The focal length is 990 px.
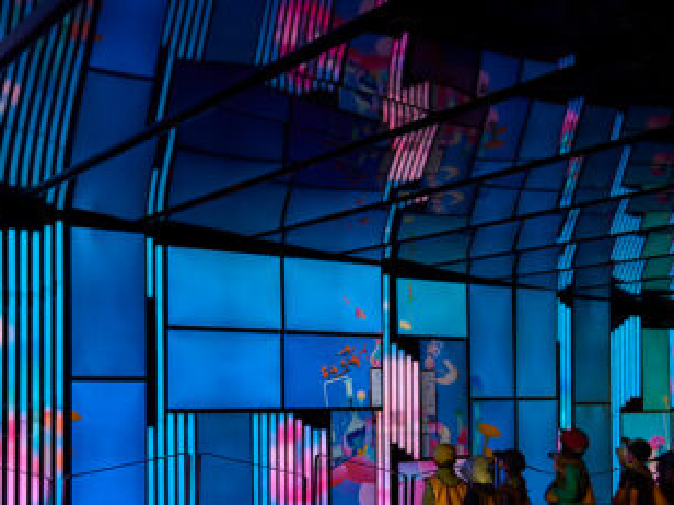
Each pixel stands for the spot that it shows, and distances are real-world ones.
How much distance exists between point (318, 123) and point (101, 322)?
4.11 metres

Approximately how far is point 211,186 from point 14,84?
2.38m

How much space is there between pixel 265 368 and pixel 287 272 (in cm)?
134

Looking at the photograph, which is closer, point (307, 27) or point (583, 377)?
point (307, 27)

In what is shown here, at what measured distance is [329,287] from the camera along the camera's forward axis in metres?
13.6

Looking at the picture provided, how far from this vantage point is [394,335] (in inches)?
565

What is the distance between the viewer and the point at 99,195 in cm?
1096

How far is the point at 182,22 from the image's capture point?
9811mm

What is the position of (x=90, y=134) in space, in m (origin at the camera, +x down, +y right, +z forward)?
(-1.27, -2.63, 10.42)

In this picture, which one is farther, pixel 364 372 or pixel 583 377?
pixel 583 377

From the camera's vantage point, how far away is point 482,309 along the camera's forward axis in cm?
1568

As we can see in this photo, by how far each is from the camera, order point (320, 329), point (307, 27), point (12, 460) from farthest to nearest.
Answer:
point (320, 329), point (12, 460), point (307, 27)

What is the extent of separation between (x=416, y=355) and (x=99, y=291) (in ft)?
17.4

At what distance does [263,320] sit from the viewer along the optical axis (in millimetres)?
12708

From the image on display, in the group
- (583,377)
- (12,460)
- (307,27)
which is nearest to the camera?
(307,27)

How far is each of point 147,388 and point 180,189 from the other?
2387 mm

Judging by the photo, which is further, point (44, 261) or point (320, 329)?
point (320, 329)

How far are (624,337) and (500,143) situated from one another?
34.4 feet

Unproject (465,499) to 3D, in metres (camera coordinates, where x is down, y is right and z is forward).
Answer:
(2.22, 1.14, 8.99)

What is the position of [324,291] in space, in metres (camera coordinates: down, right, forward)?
(0.54, -0.17, 13.50)

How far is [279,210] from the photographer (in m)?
11.5

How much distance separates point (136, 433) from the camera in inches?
441

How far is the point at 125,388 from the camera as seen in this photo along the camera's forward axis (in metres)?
11.2
